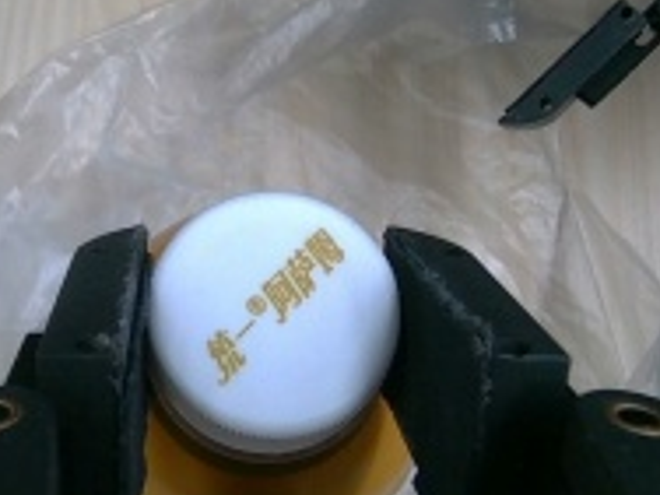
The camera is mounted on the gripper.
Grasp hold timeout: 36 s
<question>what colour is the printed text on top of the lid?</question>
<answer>Gold</answer>
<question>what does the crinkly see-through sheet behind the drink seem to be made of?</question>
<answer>It looks like thin clear plastic.</answer>
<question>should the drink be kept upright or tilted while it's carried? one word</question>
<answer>Upright</answer>
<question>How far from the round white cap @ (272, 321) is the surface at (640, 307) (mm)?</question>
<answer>243 mm.</answer>
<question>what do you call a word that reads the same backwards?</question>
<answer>A palindrome</answer>
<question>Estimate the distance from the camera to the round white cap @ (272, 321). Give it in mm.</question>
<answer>90 mm.</answer>
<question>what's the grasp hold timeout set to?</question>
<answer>The grasp hold timeout is 36 s.</answer>
